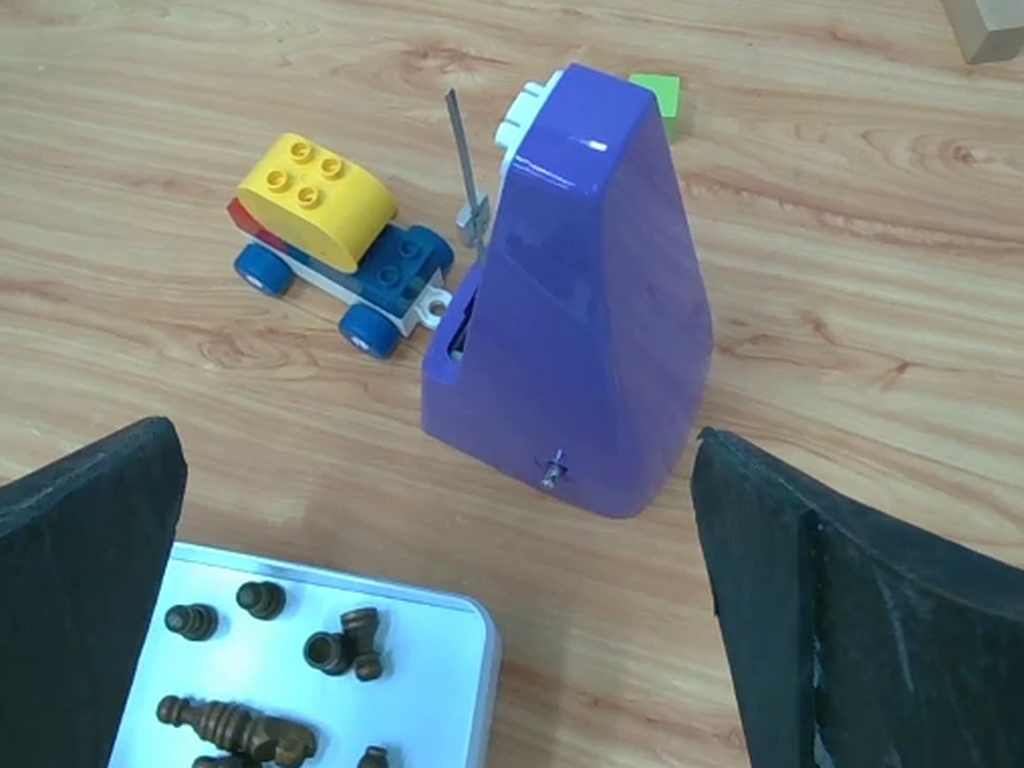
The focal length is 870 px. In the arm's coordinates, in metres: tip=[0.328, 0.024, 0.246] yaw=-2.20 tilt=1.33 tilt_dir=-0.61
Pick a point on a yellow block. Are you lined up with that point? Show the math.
Yellow block: pixel (309, 192)
Spot straight below the gripper: (494, 614)
Offset right in the image ~ -0.069 m
Offset up in the image ~ 0.155 m
Image right, in the arm's axes = (cos(yaw), sin(yaw)) = (cos(-2.20), sin(-2.20)) = (-0.589, -0.808)
Image up, in the arm's axes = (-sin(yaw), cos(yaw)) = (0.808, -0.589)
Move = offset right * image right + offset up * image up = -0.069 * (-0.589, -0.808) + 0.155 * (0.808, -0.589) = (0.166, -0.036) m
Goal = tip + move = (0.328, 0.024) + (0.166, -0.036) = (0.494, -0.012) m
Length of the move = sqrt(0.166**2 + (-0.036)**2) = 0.170 m
Lined up (within 0.02 m)? 0.170 >= 0.02, so no
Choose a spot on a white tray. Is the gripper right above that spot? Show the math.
White tray: pixel (416, 714)
Spot straight below the gripper: (494, 614)
Offset right in the image ~ -0.033 m
Offset up in the image ~ -0.035 m
Image right, in the arm's axes = (cos(yaw), sin(yaw)) = (cos(-2.20), sin(-2.20)) = (-0.589, -0.808)
Image up, in the arm's axes = (-sin(yaw), cos(yaw)) = (0.808, -0.589)
Move = offset right * image right + offset up * image up = -0.033 * (-0.589, -0.808) + (-0.035) * (0.808, -0.589) = (-0.009, 0.047) m
Goal = tip + move = (0.328, 0.024) + (-0.009, 0.047) = (0.319, 0.071) m
Length of the move = sqrt((-0.009)**2 + 0.047**2) = 0.048 m
Lined up (within 0.02 m)? 0.048 >= 0.02, so no
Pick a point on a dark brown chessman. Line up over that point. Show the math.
Dark brown chessman: pixel (373, 764)
Spot straight below the gripper: (494, 614)
Offset right in the image ~ -0.047 m
Offset up in the image ~ -0.053 m
Image right, in the arm's axes = (cos(yaw), sin(yaw)) = (cos(-2.20), sin(-2.20)) = (-0.589, -0.808)
Image up, in the arm's axes = (-sin(yaw), cos(yaw)) = (0.808, -0.589)
Move = offset right * image right + offset up * image up = -0.047 * (-0.589, -0.808) + (-0.053) * (0.808, -0.589) = (-0.015, 0.069) m
Goal = tip + move = (0.328, 0.024) + (-0.015, 0.069) = (0.313, 0.093) m
Length of the move = sqrt((-0.015)**2 + 0.069**2) = 0.071 m
Lined up before moving (within 0.02 m)? 0.071 >= 0.02, so no
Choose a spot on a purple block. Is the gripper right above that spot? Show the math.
Purple block: pixel (575, 333)
Spot straight below the gripper: (494, 614)
Offset right in the image ~ 0.031 m
Offset up in the image ~ 0.065 m
Image right, in the arm's axes = (cos(yaw), sin(yaw)) = (cos(-2.20), sin(-2.20)) = (-0.589, -0.808)
Image up, in the arm's axes = (-sin(yaw), cos(yaw)) = (0.808, -0.589)
Move = offset right * image right + offset up * image up = 0.031 * (-0.589, -0.808) + 0.065 * (0.808, -0.589) = (0.034, -0.063) m
Goal = tip + move = (0.328, 0.024) + (0.034, -0.063) = (0.362, -0.039) m
Length of the move = sqrt(0.034**2 + (-0.063)**2) = 0.072 m
Lined up (within 0.02 m)? 0.072 >= 0.02, so no
